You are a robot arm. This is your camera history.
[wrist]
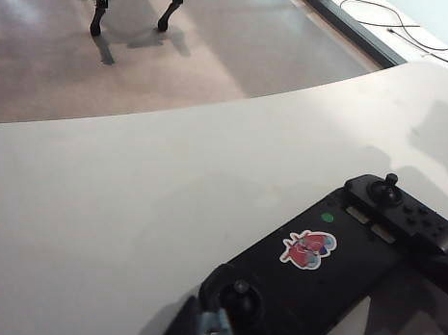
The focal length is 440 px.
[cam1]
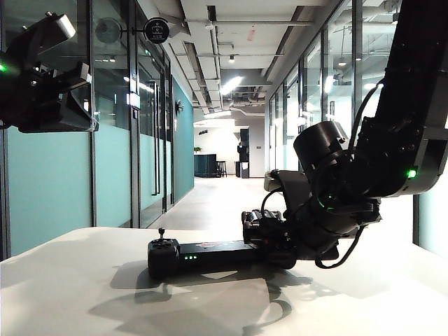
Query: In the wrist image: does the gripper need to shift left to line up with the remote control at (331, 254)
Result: no
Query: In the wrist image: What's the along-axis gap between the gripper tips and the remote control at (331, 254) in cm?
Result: about 19.1 cm
